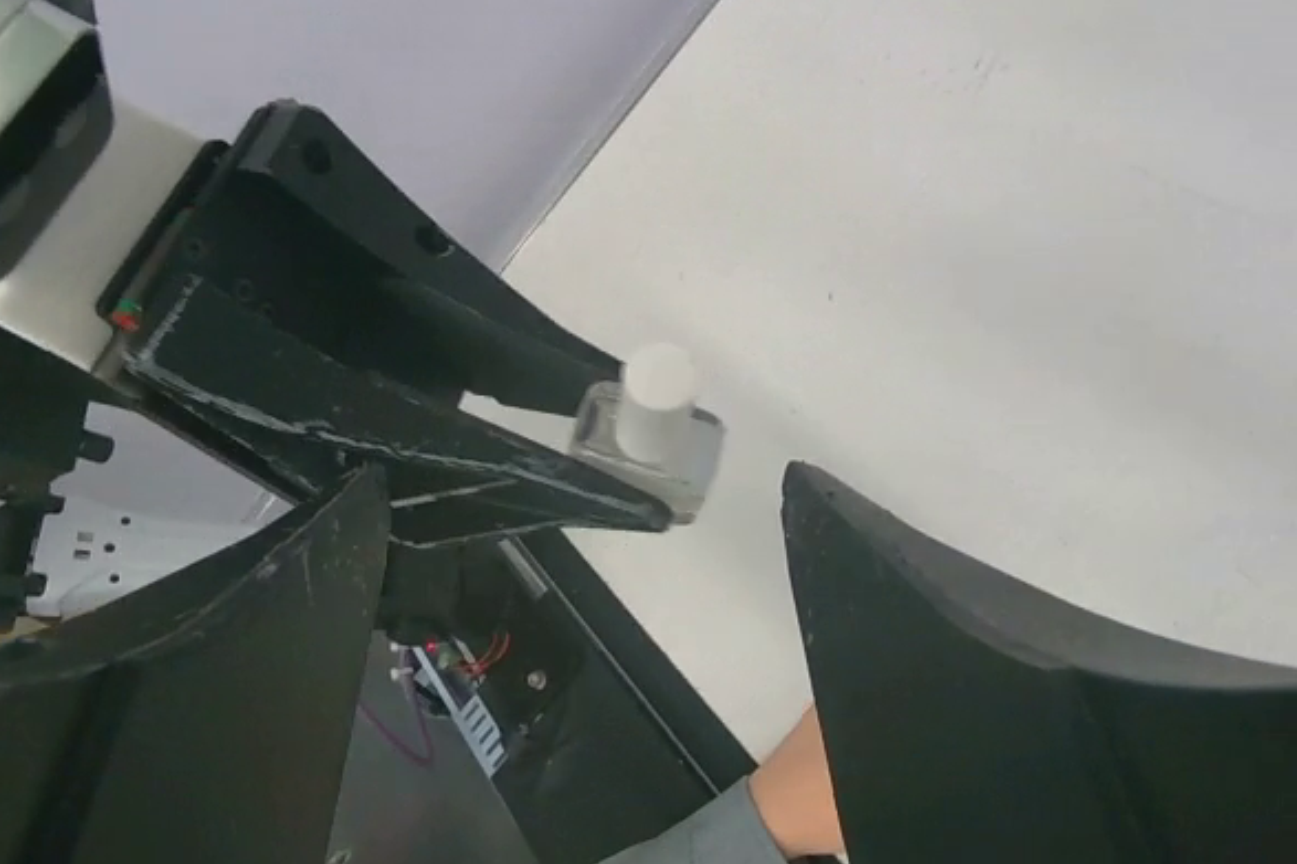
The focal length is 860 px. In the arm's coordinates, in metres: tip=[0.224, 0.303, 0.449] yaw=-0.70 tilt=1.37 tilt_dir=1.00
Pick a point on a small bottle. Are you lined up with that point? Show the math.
Small bottle: pixel (646, 434)
Going straight down, the gripper lands at: (1002, 694)
Error right in the picture ≈ -0.006 m
Error up in the picture ≈ 0.021 m
Picture right, in the arm's axes = (cos(yaw), sin(yaw)) = (cos(-0.70), sin(-0.70)) = (0.765, -0.644)
Picture up, in the arm's axes = (-sin(yaw), cos(yaw)) = (0.644, 0.765)
Move = error right × picture right + error up × picture up = -0.006 × (0.765, -0.644) + 0.021 × (0.644, 0.765) = (0.009, 0.020) m
Goal = tip + move = (0.224, 0.303) + (0.009, 0.020) = (0.233, 0.323) m
Length of the move = √(0.009² + 0.020²) = 0.022 m
Lined up (within 0.02 m)? 0.022 ≥ 0.02, so no
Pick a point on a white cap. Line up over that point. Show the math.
White cap: pixel (661, 378)
Going straight down, the gripper lands at: (1002, 694)
Error right in the picture ≈ 0.005 m (measured in the arm's xy plane; from this camera angle, the point appears left of the landing spot)
Error up in the picture ≈ 0.027 m
Picture right, in the arm's axes = (cos(yaw), sin(yaw)) = (cos(-0.70), sin(-0.70)) = (0.765, -0.644)
Picture up, in the arm's axes = (-sin(yaw), cos(yaw)) = (0.644, 0.765)
Move = error right × picture right + error up × picture up = 0.005 × (0.765, -0.644) + 0.027 × (0.644, 0.765) = (0.021, 0.017) m
Goal = tip + move = (0.224, 0.303) + (0.021, 0.017) = (0.245, 0.320) m
Length of the move = √(0.021² + 0.017²) = 0.027 m
Lined up before moving (within 0.02 m)? 0.027 ≥ 0.02, so no
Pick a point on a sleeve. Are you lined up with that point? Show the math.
Sleeve: pixel (719, 854)
Going straight down, the gripper lands at: (1002, 694)
Error right in the picture ≈ -0.160 m
Error up in the picture ≈ -0.082 m
Picture right, in the arm's axes = (cos(yaw), sin(yaw)) = (cos(-0.70), sin(-0.70)) = (0.765, -0.644)
Picture up, in the arm's axes = (-sin(yaw), cos(yaw)) = (0.644, 0.765)
Move = error right × picture right + error up × picture up = -0.160 × (0.765, -0.644) + (-0.082) × (0.644, 0.765) = (-0.175, 0.040) m
Goal = tip + move = (0.224, 0.303) + (-0.175, 0.040) = (0.049, 0.343) m
Length of the move = √((-0.175)² + 0.040²) = 0.180 m
Lined up (within 0.02 m)? 0.180 ≥ 0.02, so no
